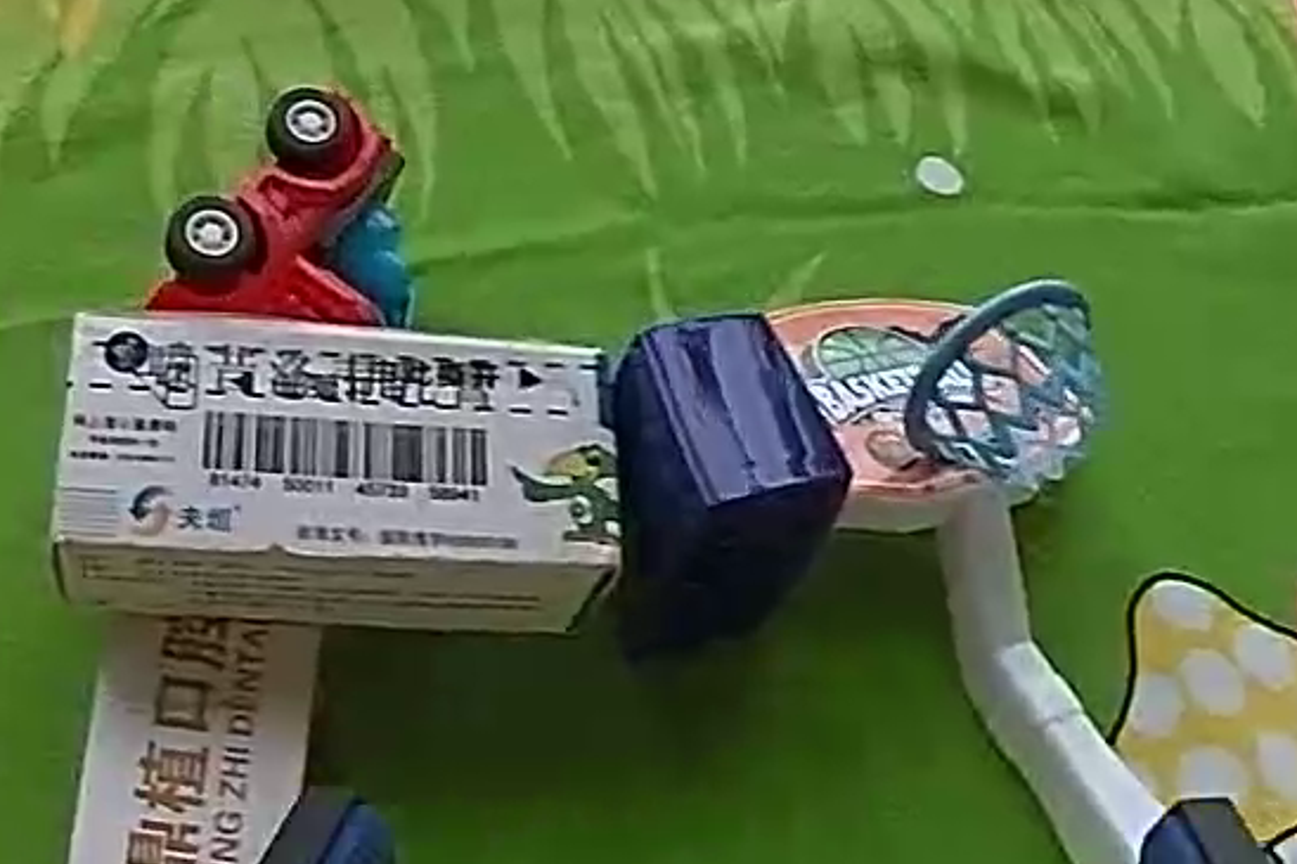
In the comparison between the green cartoon cloth and the toy car, the closer to the camera is the toy car.
The physical width of the white box comes out to 0.04 m.
